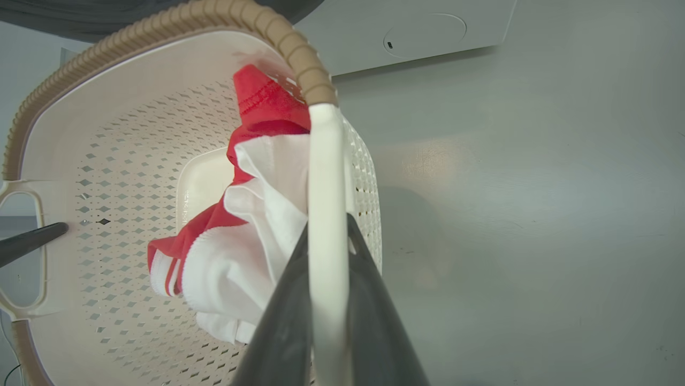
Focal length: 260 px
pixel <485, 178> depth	12.4 inches
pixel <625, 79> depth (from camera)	11.1 inches
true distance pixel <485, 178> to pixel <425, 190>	2.8 inches
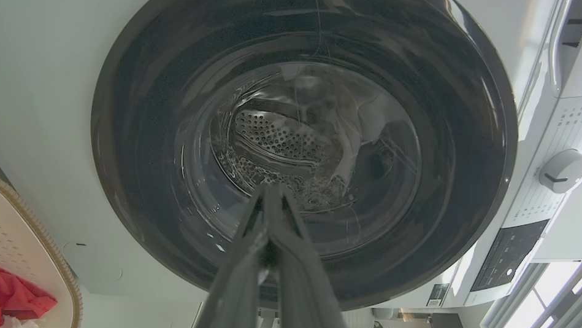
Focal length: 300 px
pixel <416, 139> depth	14.9 inches
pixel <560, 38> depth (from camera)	13.0 inches
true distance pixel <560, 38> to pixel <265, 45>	12.3 inches
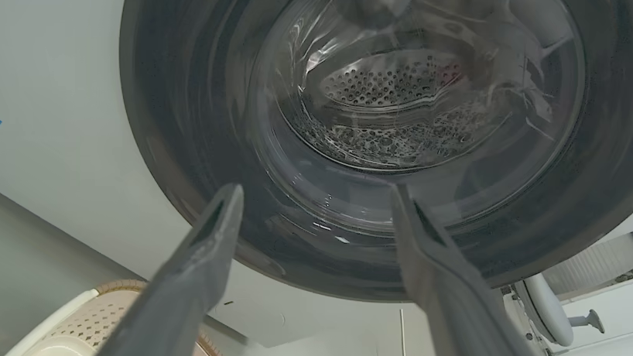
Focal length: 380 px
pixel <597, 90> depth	12.9 inches
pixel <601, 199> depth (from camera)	14.7 inches
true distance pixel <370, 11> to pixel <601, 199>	11.6 inches
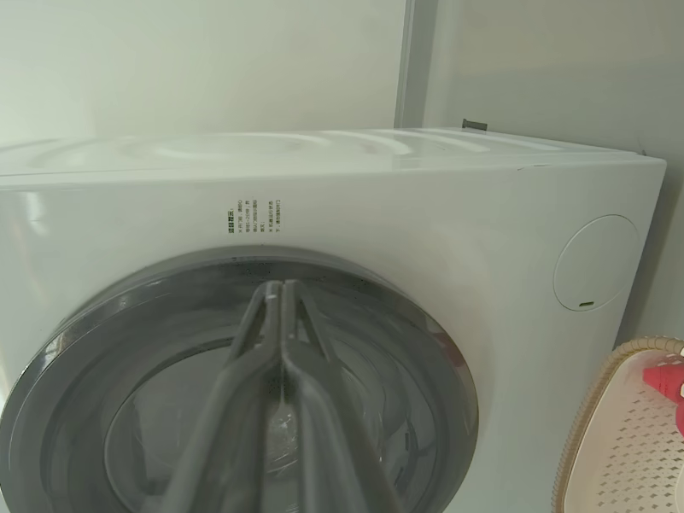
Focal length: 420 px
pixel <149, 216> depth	14.2 inches
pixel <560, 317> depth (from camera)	20.6 inches
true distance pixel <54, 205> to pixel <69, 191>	0.7 inches
